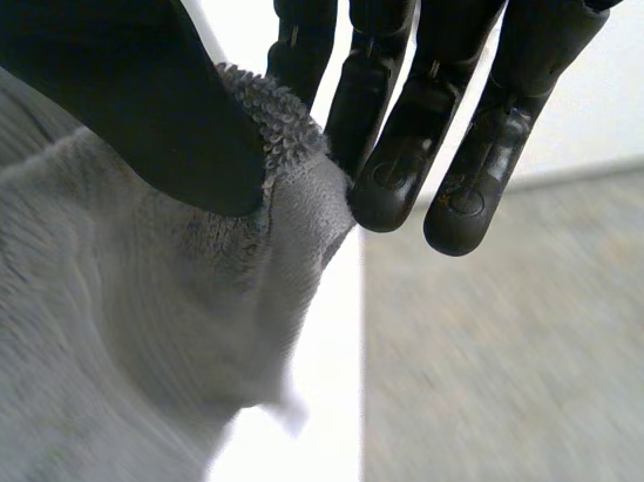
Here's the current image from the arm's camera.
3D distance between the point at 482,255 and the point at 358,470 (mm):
401
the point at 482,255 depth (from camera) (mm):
786
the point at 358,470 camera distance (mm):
603
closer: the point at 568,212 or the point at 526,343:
point at 526,343
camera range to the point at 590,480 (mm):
536
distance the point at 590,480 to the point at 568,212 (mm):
423
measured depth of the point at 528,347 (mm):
660
